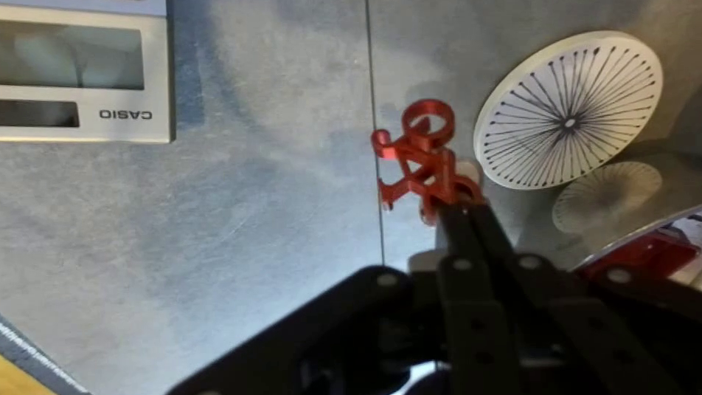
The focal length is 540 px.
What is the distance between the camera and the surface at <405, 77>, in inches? 9.9in
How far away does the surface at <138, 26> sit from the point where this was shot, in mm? 188mm
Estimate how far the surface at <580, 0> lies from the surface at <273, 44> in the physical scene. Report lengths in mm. 140mm
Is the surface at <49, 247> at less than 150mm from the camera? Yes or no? No
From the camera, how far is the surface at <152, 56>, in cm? 19.5cm
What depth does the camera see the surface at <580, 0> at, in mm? 240mm
